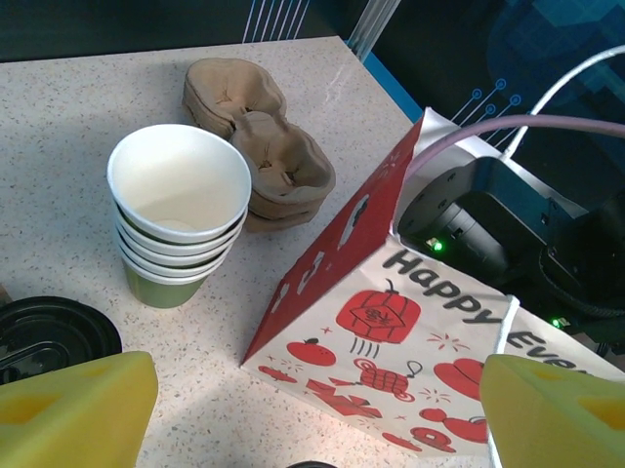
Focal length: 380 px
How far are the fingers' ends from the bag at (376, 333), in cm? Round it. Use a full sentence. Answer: The gap between the jaw tips and the bag at (376, 333) is about 15 cm.
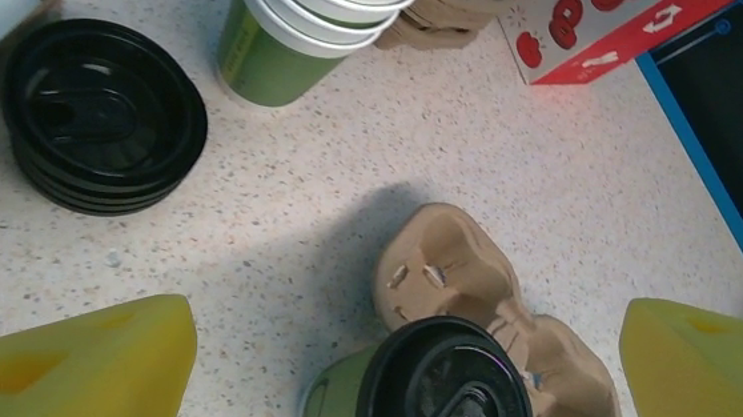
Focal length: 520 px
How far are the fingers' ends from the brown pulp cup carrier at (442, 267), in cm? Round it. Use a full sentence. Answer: The gap between the jaw tips and the brown pulp cup carrier at (442, 267) is about 29 cm.
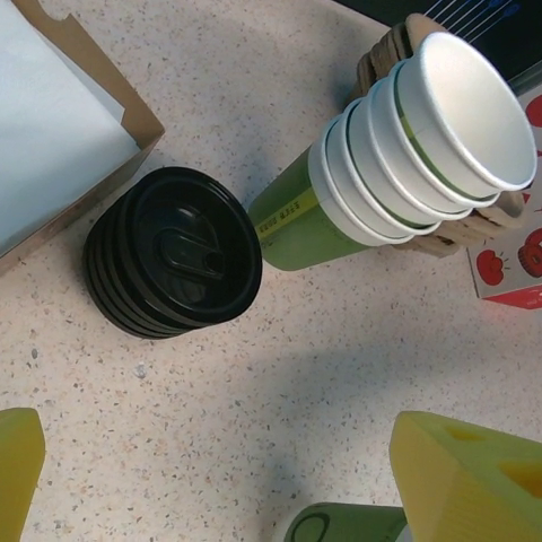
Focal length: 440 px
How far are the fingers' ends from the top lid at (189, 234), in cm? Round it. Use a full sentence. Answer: The gap between the jaw tips and the top lid at (189, 234) is about 18 cm.
